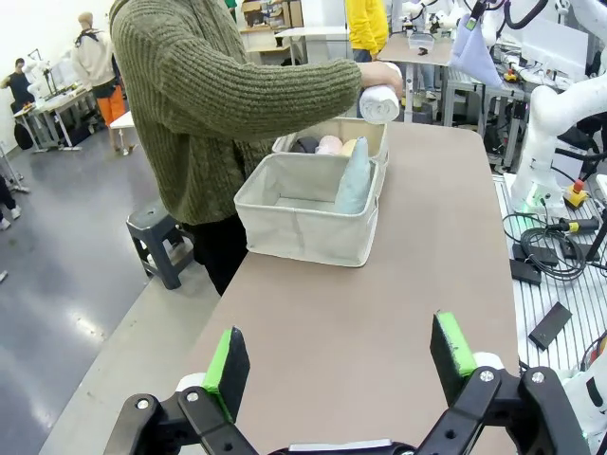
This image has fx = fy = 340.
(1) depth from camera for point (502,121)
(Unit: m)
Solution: Roughly 2.403 m
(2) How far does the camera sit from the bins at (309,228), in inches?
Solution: Roughly 26.7 in
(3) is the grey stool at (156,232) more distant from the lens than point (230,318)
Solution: Yes
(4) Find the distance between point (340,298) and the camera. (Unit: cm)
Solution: Roughly 66.9 cm
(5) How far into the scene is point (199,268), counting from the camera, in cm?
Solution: Roughly 191.4 cm
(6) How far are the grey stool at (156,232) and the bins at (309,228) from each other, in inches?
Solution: Roughly 46.6 in
